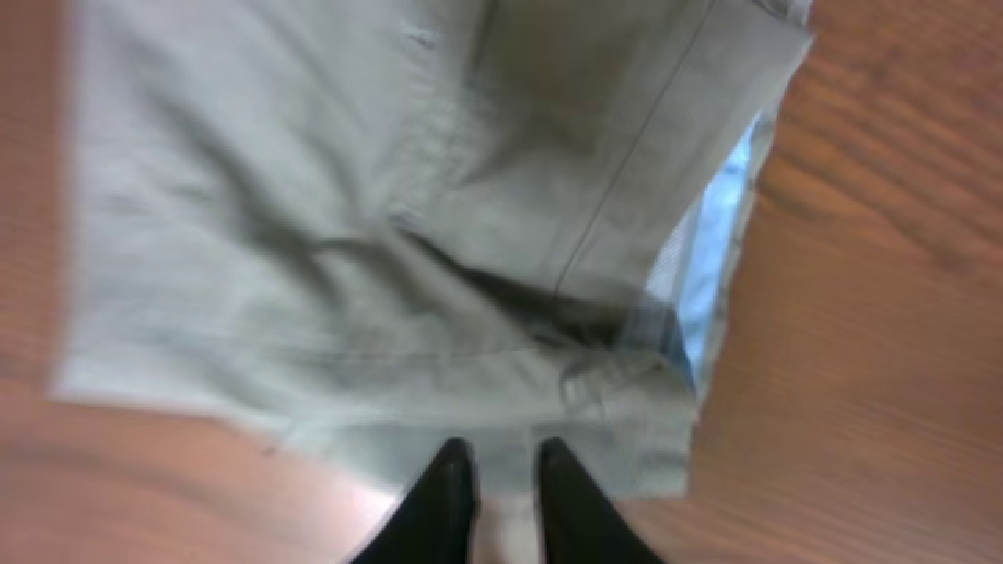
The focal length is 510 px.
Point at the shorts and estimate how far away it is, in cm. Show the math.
Position in the image: (392, 235)
Opposite edges: (72, 282), (729, 282)
Apparent size = 729 - 72 = 657 px
Physical size ~ 28.1 cm
Depth = focal length * physical size / apparent size = 510 * 28.1 / 657 = 21.8 cm
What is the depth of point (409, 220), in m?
0.213
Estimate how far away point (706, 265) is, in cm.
22.2
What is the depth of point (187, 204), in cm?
19.2
